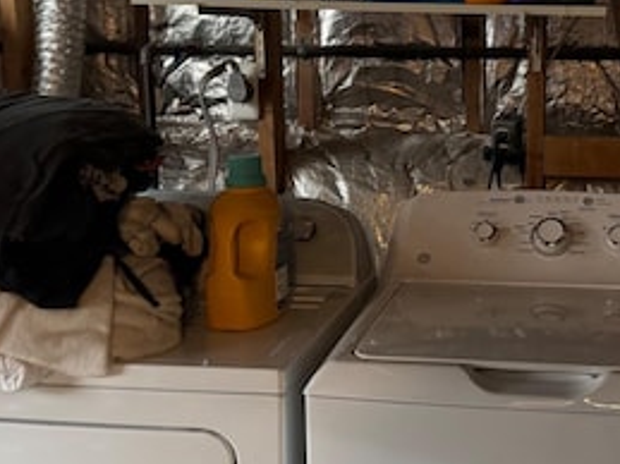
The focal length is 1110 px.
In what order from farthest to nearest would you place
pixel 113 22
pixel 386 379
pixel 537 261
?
pixel 113 22 > pixel 537 261 > pixel 386 379

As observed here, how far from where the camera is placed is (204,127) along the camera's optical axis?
282 cm

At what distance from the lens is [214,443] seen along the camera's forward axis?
1546 millimetres

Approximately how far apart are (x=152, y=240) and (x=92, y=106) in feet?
0.78

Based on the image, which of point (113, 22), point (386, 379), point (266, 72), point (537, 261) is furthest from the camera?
point (113, 22)

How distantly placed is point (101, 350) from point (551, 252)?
76 centimetres

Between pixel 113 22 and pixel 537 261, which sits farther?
pixel 113 22

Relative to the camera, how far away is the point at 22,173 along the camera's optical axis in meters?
1.56

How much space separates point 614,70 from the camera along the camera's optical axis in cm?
253

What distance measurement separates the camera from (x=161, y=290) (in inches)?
64.7

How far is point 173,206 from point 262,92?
0.73 meters

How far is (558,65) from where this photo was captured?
2.55 meters

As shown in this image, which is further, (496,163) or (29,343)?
(496,163)

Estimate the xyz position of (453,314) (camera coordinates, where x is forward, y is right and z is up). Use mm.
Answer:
(1698, 222, -128)

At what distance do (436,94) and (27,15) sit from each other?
98 cm

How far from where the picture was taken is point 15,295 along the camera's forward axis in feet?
5.17

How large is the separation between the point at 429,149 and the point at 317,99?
32cm

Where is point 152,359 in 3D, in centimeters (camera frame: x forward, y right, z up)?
(159, -21, -18)

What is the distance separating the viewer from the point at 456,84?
264cm

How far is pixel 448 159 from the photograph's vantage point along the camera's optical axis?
258cm

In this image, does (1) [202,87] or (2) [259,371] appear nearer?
(2) [259,371]

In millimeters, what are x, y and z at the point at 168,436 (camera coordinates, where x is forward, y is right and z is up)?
(1563, -189, -279)

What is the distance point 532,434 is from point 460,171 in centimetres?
124
